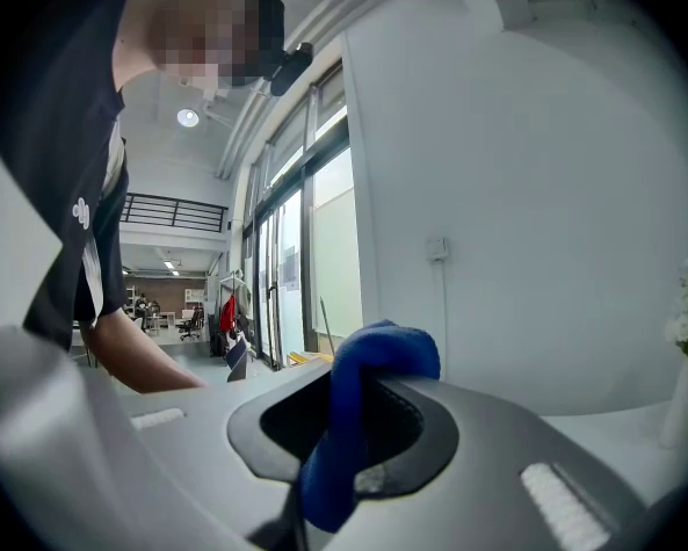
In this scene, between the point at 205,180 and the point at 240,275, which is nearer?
the point at 240,275

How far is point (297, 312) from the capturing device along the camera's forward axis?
1.715 meters

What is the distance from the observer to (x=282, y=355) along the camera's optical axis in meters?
1.971

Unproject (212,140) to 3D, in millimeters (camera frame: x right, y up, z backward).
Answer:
(-2988, 3063, -2895)

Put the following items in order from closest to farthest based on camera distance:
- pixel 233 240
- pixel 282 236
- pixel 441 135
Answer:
pixel 441 135
pixel 282 236
pixel 233 240

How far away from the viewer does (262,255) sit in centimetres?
246.3

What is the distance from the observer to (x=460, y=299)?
514 mm

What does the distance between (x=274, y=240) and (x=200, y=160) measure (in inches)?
148.44

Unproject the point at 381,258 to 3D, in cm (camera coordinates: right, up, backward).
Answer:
(16.0, 7.5, -74.6)

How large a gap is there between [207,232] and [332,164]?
3.598 metres

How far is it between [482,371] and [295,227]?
1.867 m

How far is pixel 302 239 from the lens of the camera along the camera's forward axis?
159.4cm

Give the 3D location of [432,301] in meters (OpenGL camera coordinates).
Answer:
(0.314, -0.091, -0.583)

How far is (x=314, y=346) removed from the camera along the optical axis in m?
1.505

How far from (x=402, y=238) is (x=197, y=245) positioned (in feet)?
14.522

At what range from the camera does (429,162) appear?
573mm

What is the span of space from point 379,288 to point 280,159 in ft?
9.758

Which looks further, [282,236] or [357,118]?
[282,236]

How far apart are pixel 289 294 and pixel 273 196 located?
1312 millimetres

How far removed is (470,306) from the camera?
1.603 ft

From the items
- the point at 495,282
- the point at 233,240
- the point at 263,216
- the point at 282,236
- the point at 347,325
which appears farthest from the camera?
the point at 233,240

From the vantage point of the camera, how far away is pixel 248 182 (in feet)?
11.087
